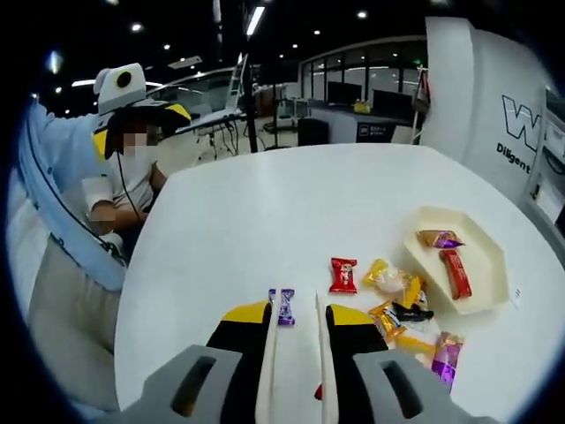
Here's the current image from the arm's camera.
camera range gap the spot at pixel <372, 86> over the spot at pixel <401, 153>	235 cm
line length the spot at pixel <372, 86> to the spot at pixel <315, 212>	422 cm
real distance the spot at pixel <401, 153> to the spot at pixel <284, 225>	59 cm
est. distance the spot at pixel <350, 186> to the spot at pixel <223, 274>	29 cm
viewer distance to the spot at pixel <315, 212>	31 cm
nearer item, the spot at pixel <223, 274> vs the spot at pixel <284, 225>	The spot at pixel <223, 274>
depth to the spot at pixel <350, 186>	37 cm
the spot at pixel <195, 258> camera distance	23 cm
